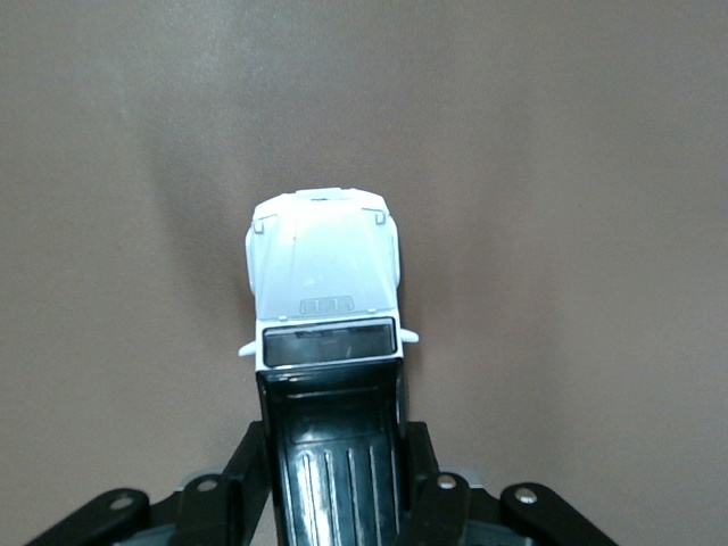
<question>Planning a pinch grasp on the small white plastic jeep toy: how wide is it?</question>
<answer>That'd be about 4.9 centimeters.</answer>
